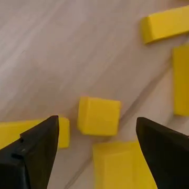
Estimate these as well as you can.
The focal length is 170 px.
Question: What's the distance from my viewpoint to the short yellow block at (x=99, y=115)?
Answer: ~5.5 inches

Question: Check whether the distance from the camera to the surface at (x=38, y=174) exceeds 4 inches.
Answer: No

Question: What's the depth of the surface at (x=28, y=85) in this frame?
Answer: ~5.7 inches

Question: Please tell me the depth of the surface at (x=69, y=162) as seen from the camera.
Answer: ~6.4 inches

